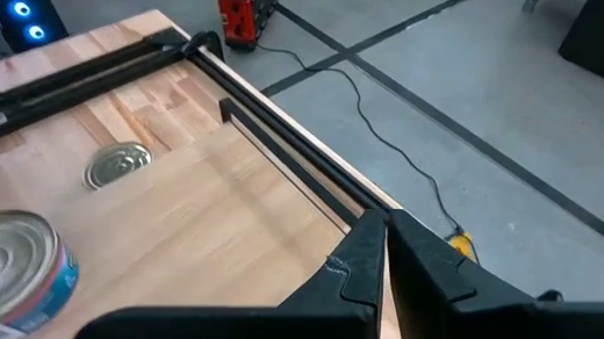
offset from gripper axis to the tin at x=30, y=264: left: 233 millimeters, down: 98 millimeters
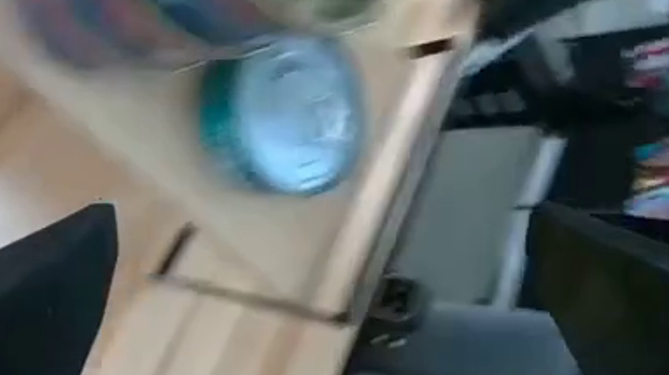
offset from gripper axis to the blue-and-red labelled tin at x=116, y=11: left: 59 millimeters, up: 30 millimeters
